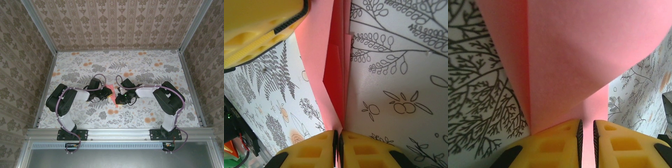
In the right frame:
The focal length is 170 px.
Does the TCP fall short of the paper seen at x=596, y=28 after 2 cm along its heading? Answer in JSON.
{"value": false}
